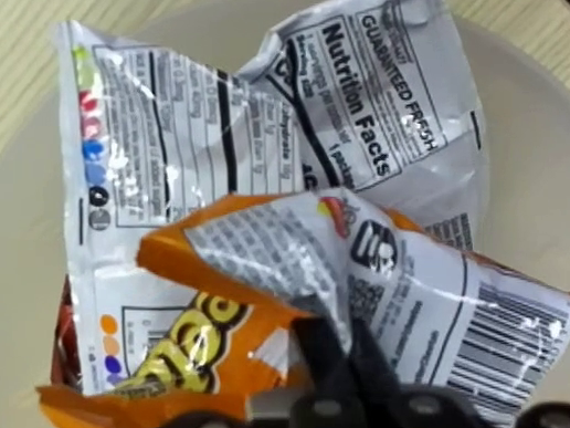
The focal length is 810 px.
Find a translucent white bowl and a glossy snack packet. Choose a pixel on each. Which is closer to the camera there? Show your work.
Translucent white bowl: pixel (567, 229), depth ~ 29.2 cm
Glossy snack packet: pixel (296, 253), depth ~ 16.5 cm
Compare the depths: 16.5 < 29.2
Closer to the camera: glossy snack packet
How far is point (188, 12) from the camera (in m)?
0.296
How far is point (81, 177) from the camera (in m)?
0.205
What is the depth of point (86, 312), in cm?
21.5
